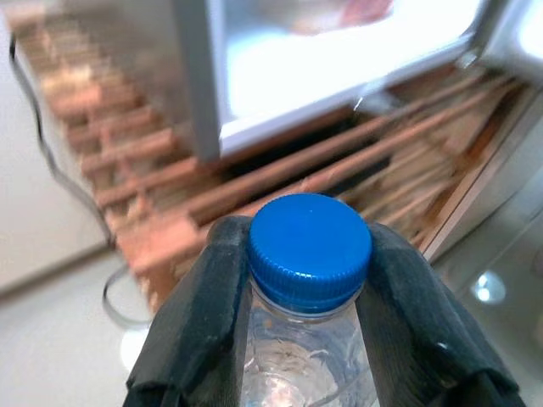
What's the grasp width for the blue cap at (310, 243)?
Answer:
about 2.7 cm
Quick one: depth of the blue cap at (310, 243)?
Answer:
about 7.8 cm
